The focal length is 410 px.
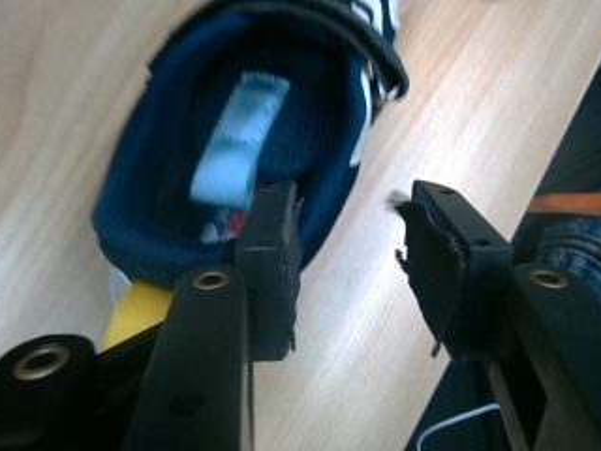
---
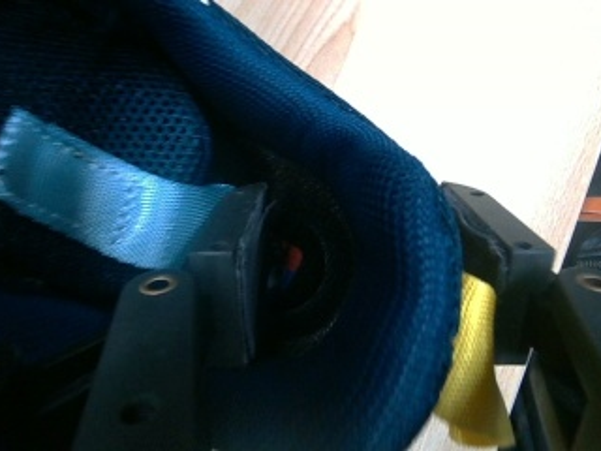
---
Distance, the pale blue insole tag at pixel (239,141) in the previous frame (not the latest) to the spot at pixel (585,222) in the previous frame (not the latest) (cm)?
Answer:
around 25.2 centimeters
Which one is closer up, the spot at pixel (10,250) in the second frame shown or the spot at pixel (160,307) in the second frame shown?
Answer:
the spot at pixel (160,307) in the second frame shown
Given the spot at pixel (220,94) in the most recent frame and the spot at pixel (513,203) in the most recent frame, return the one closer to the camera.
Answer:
the spot at pixel (220,94) in the most recent frame
